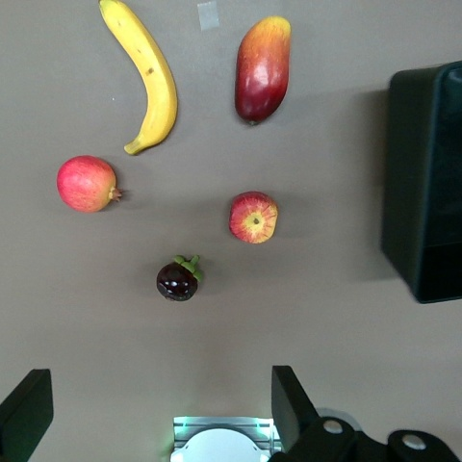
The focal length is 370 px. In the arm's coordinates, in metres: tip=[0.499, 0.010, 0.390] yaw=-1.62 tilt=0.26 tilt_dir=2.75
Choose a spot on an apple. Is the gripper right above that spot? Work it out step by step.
Apple: at (254, 211)
Spot straight below the gripper: (204, 189)
Gap right in the picture ≈ 0.067 m
Gap up in the picture ≈ -0.017 m
Picture right, in the arm's axes = (cos(yaw), sin(yaw)) = (cos(-1.62), sin(-1.62)) = (-0.049, -0.999)
Picture up, in the arm's axes = (-sin(yaw), cos(yaw)) = (0.999, -0.049)
Move = gap right * picture right + gap up * picture up = 0.067 * (-0.049, -0.999) + (-0.017) * (0.999, -0.049) = (-0.020, -0.066) m
Goal = tip + move = (0.499, 0.010) + (-0.020, -0.066) = (0.479, -0.056) m
Length of the move = sqrt((-0.020)^2 + (-0.066)^2) = 0.069 m
Lined up (within 0.02 m)? 0.069 >= 0.02, so no
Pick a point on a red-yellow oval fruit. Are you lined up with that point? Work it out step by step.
Red-yellow oval fruit: at (263, 62)
Spot straight below the gripper: (204, 189)
Gap right in the picture ≈ 0.070 m
Gap up in the picture ≈ 0.161 m
Picture right, in the arm's axes = (cos(yaw), sin(yaw)) = (cos(-1.62), sin(-1.62)) = (-0.049, -0.999)
Picture up, in the arm's axes = (-sin(yaw), cos(yaw)) = (0.999, -0.049)
Move = gap right * picture right + gap up * picture up = 0.070 * (-0.049, -0.999) + 0.161 * (0.999, -0.049) = (0.157, -0.078) m
Goal = tip + move = (0.499, 0.010) + (0.157, -0.078) = (0.656, -0.068) m
Length of the move = sqrt(0.157^2 + (-0.078)^2) = 0.175 m
Lined up (within 0.02 m)? 0.175 >= 0.02, so no
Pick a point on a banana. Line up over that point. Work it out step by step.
Banana: at (121, 19)
Spot straight below the gripper: (204, 189)
Gap right in the picture ≈ -0.098 m
Gap up in the picture ≈ 0.213 m
Picture right, in the arm's axes = (cos(yaw), sin(yaw)) = (cos(-1.62), sin(-1.62)) = (-0.049, -0.999)
Picture up, in the arm's axes = (-sin(yaw), cos(yaw)) = (0.999, -0.049)
Move = gap right * picture right + gap up * picture up = -0.098 * (-0.049, -0.999) + 0.213 * (0.999, -0.049) = (0.218, 0.087) m
Goal = tip + move = (0.499, 0.010) + (0.218, 0.087) = (0.717, 0.097) m
Length of the move = sqrt(0.218^2 + 0.087^2) = 0.235 m
Lined up before moving (within 0.02 m)? 0.235 >= 0.02, so no
